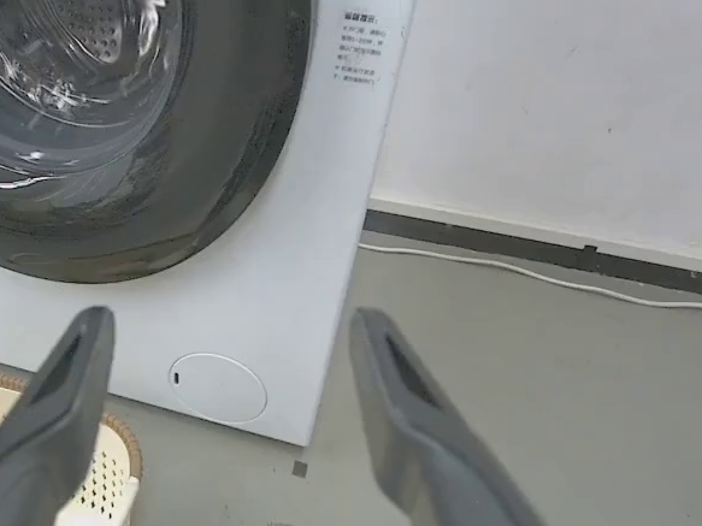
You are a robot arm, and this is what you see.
**Measure pixel [695, 55] to pixel [418, 263], straight line. Use inches. Just the number.**
18.8

**How far apart are pixel [240, 265] and pixel [158, 282] in real space, point to point, in inches? Just the number.**
3.6

**how far pixel [502, 342] from pixel [629, 146]
Use inches. Just the number.**
14.0

**What is the depth value of pixel [240, 265], in inches? Just the number.**
21.3

**What's the distance to pixel [629, 146] from the camera position, in inches? Just the number.**
39.9

**Along the viewing direction, how far away is pixel [158, 282], in inches? Just the number.**
22.2

**Verify: pixel [502, 342] has smaller depth from the camera than pixel [334, 368].**
No.

